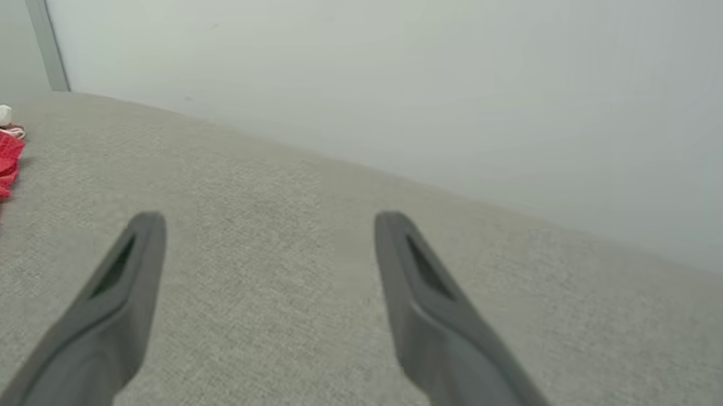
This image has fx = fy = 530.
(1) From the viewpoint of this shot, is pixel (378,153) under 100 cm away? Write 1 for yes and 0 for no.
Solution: 1
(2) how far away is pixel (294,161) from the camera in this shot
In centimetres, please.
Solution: About 43.5 cm from the camera.
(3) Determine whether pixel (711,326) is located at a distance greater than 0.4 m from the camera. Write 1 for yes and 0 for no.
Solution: 0
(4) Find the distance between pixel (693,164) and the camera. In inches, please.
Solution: Close to 18.5 in.
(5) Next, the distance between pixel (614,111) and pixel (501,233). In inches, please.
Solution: I'd say 7.4 in.
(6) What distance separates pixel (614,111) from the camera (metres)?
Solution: Looks like 0.477 m.
